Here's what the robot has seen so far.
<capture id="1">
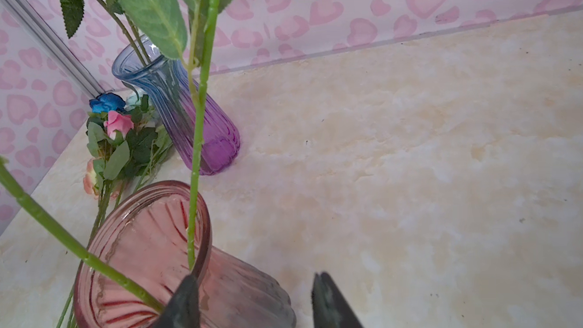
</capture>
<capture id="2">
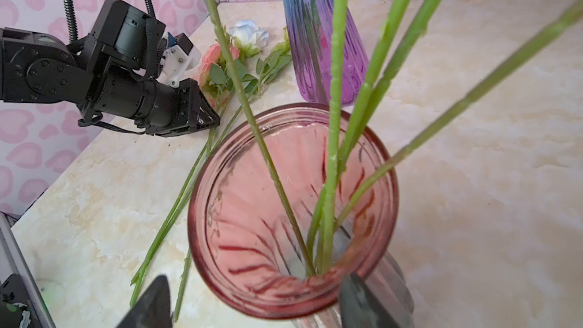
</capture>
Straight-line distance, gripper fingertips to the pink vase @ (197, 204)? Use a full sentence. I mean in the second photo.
The pink vase @ (197, 204) sits 2.5 inches from the gripper's fingertips.
